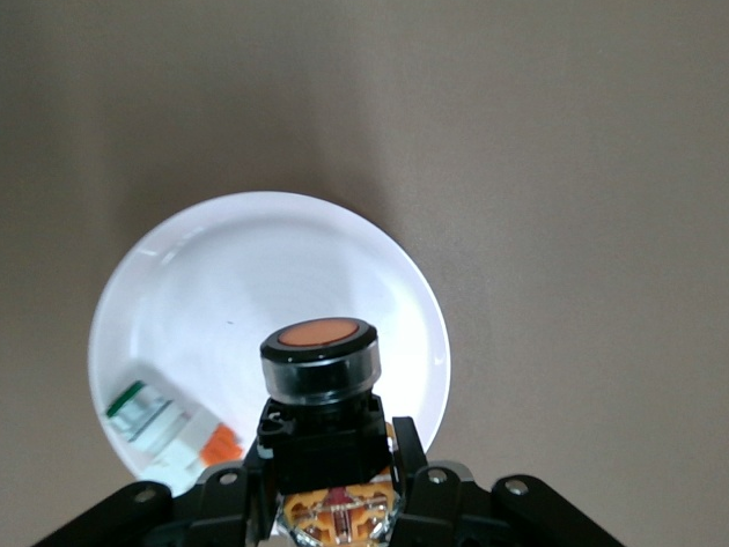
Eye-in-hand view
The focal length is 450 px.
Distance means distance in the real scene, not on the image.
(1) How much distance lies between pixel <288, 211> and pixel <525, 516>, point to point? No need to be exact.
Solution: 171 mm.
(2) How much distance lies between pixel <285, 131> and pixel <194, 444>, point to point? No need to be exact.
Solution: 165 mm.
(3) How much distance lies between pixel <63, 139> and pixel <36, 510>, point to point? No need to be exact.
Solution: 208 mm.
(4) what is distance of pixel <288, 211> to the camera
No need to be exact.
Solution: 226 mm.
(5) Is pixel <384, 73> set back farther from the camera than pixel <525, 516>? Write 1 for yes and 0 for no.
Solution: 1
